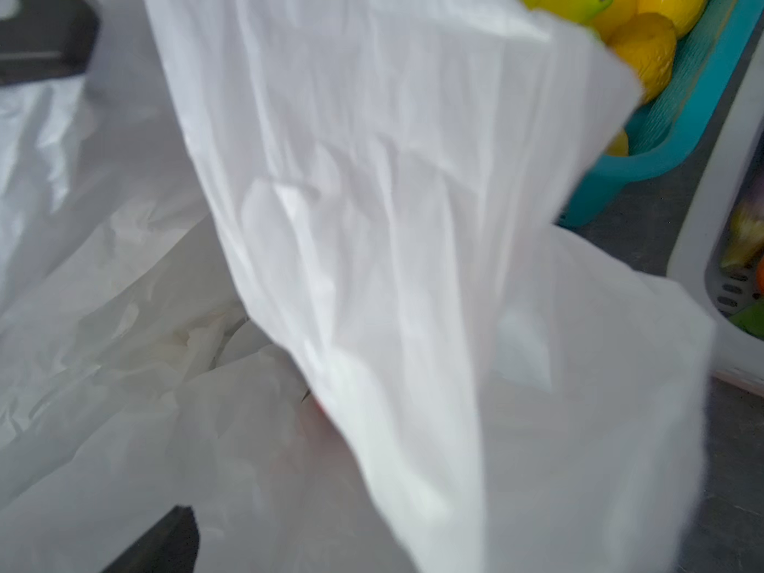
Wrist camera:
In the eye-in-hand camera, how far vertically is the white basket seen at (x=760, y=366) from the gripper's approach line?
Up 3mm
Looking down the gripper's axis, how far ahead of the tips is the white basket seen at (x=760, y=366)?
62mm
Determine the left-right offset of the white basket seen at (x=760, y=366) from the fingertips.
Right 164mm
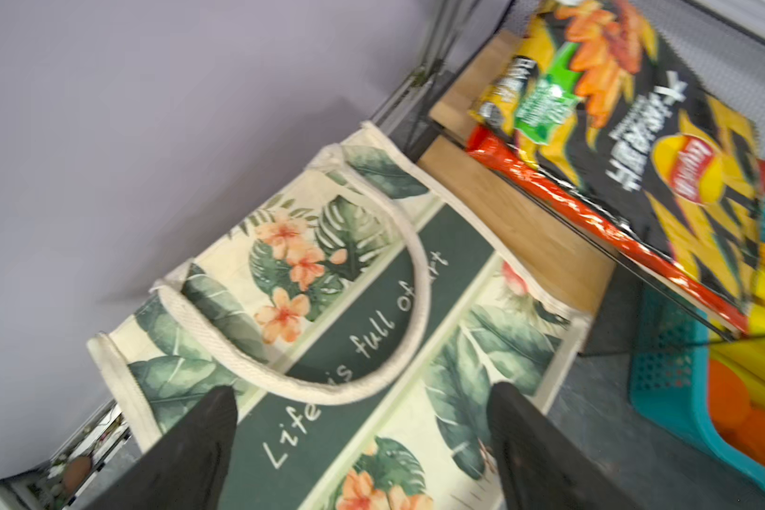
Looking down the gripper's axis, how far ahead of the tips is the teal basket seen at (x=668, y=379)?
154mm
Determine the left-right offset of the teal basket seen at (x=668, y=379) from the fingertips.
Right 317mm
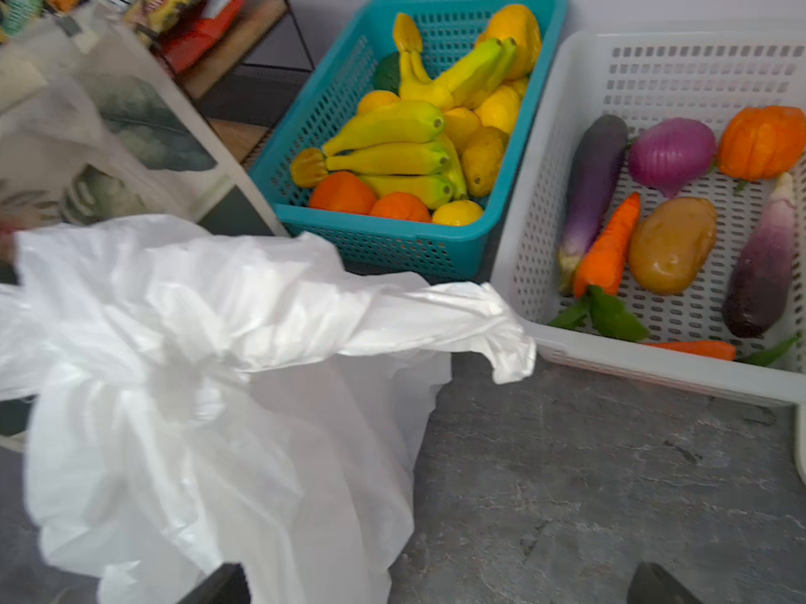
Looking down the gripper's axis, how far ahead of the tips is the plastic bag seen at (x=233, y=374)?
63mm
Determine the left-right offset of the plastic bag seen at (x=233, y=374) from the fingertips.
Left 69mm
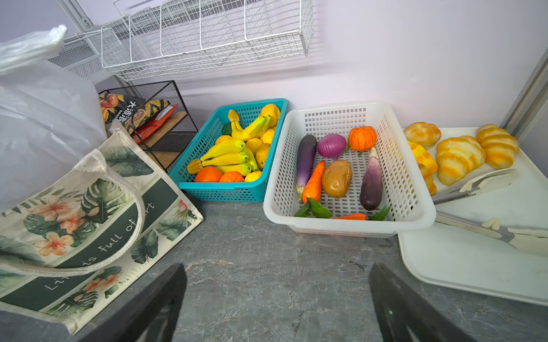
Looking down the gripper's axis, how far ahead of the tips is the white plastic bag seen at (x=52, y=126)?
216mm
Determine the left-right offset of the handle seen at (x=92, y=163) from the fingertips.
Left 278mm
